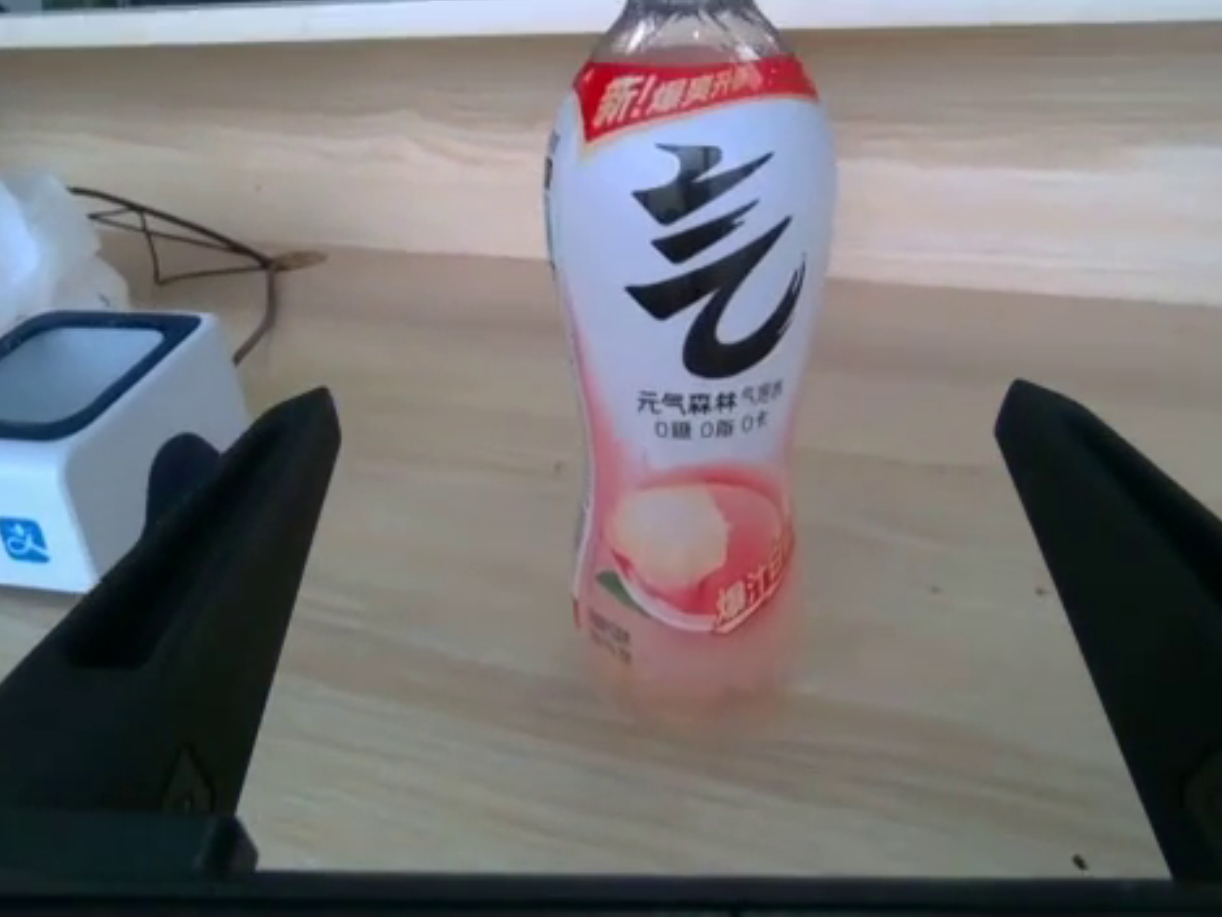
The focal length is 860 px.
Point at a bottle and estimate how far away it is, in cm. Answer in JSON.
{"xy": [694, 144], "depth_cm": 16.2}
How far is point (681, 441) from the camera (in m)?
0.20
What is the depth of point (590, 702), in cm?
24.0
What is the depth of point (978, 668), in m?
0.24
